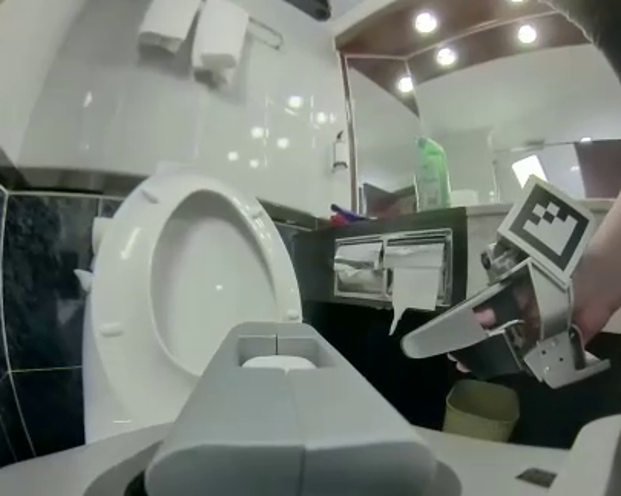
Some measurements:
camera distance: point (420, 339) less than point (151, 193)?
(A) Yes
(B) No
(A) Yes
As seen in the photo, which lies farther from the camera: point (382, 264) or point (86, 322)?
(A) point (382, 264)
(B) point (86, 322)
(A) point (382, 264)
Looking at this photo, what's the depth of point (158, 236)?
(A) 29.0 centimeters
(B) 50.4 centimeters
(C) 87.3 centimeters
(A) 29.0 centimeters
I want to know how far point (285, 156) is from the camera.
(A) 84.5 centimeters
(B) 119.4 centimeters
(A) 84.5 centimeters
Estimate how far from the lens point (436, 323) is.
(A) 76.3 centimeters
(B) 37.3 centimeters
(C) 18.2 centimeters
(C) 18.2 centimeters
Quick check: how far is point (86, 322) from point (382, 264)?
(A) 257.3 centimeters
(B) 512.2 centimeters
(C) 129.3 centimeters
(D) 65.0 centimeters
(D) 65.0 centimeters
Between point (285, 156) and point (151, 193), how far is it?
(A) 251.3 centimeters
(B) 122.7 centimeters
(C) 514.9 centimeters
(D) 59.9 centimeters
(D) 59.9 centimeters
